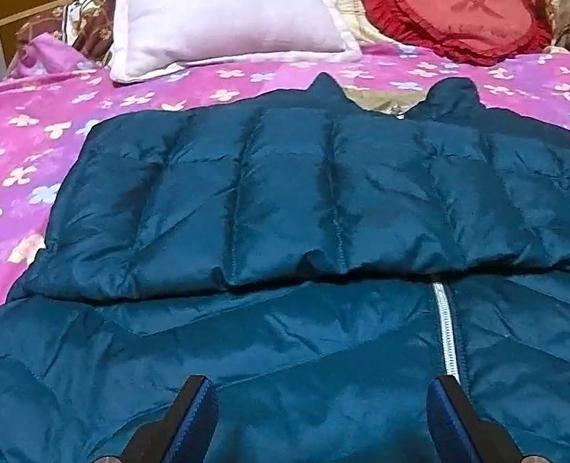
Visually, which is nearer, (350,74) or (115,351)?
(115,351)

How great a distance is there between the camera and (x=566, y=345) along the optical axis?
0.572 ft

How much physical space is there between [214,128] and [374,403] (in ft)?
0.796

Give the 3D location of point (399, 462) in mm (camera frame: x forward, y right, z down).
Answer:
(142, 43, 89)

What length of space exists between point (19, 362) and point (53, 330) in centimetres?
2.7

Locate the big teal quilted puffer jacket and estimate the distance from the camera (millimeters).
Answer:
[324,336], 196 millimeters

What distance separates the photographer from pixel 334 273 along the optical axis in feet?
0.709

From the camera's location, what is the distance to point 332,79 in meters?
0.441

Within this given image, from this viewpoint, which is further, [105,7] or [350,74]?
[105,7]

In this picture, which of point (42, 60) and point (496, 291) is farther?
point (42, 60)

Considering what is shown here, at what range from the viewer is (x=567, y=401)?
0.148 m

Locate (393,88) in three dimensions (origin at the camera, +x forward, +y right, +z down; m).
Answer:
(0.527, 0.138, -0.190)

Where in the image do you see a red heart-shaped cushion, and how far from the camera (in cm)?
(455, 0), 77.2 cm

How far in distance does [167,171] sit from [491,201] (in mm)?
215

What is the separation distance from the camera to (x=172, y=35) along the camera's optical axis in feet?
2.032

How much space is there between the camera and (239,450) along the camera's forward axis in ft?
0.488

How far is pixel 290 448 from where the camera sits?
0.488 ft

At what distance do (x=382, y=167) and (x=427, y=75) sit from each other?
0.400 metres

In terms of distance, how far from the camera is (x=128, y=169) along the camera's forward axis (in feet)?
0.931
